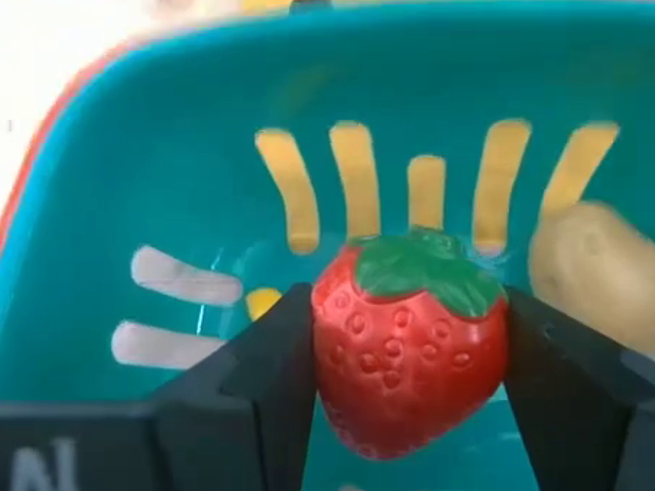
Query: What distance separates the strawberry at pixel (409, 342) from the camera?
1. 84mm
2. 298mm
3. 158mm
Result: 1
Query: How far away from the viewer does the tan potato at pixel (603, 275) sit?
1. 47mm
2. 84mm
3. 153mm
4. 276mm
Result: 3
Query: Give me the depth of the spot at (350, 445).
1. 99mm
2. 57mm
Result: 1
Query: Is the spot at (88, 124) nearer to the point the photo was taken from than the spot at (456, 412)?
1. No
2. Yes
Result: 1
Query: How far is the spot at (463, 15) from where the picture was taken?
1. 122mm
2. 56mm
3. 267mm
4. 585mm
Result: 1
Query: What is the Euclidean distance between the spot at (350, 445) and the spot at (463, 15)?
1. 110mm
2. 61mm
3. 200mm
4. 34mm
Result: 1
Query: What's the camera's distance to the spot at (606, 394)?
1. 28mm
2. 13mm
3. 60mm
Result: 3
